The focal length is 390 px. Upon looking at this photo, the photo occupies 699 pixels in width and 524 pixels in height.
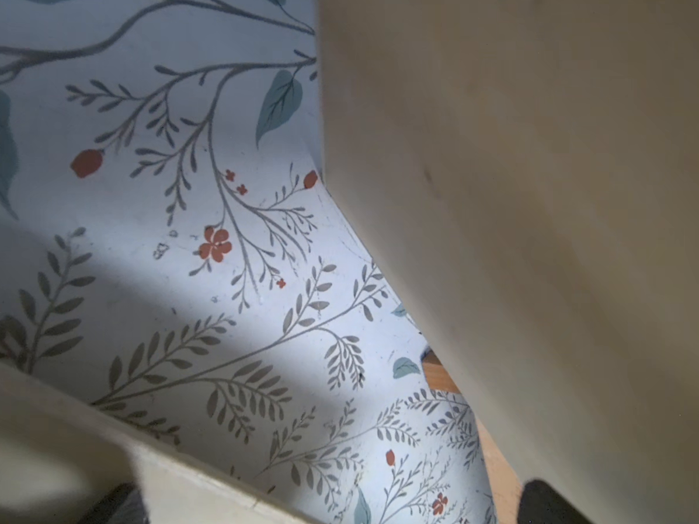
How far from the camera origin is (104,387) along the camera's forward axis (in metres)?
0.126

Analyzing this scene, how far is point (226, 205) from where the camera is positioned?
0.490ft

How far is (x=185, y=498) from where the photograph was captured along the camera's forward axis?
0.098 m

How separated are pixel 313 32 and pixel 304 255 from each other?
8.8 cm

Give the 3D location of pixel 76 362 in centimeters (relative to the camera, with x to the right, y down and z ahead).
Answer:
(-8.8, 3.1, 12.0)

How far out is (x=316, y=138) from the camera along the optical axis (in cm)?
17.4

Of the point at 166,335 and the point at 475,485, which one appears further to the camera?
the point at 475,485

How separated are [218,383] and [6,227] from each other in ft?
0.277

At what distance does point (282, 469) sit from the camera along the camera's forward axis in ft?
0.567

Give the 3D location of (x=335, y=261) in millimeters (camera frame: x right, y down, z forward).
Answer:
(-7, 0, 185)

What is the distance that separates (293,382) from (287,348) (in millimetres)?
16

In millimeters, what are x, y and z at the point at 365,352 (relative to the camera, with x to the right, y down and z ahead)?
(7, 44, 201)

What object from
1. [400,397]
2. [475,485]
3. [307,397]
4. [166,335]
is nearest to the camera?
[166,335]

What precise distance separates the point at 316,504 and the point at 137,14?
0.202 metres

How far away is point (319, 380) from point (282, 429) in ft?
0.086

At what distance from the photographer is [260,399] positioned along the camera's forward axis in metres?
0.164

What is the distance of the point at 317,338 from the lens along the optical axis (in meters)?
0.181

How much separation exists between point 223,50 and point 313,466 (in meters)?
0.172

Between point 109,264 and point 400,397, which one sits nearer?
point 109,264

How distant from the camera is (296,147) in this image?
0.550 ft

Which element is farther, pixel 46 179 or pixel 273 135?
pixel 273 135

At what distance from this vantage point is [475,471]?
0.899 ft

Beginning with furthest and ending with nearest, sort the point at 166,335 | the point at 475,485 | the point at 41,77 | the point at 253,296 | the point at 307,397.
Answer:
the point at 475,485 → the point at 307,397 → the point at 253,296 → the point at 166,335 → the point at 41,77
